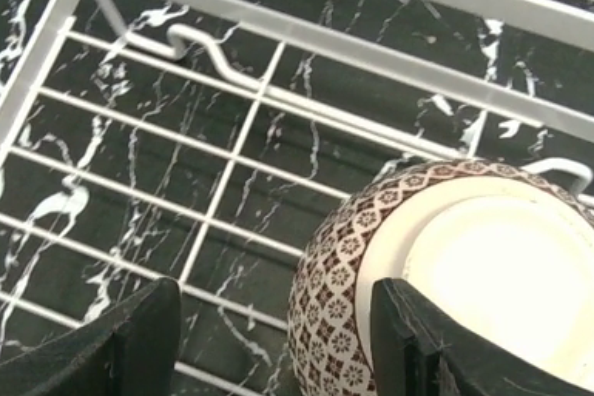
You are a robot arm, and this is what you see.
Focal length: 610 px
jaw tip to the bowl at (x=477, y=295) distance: 4.9 centimetres
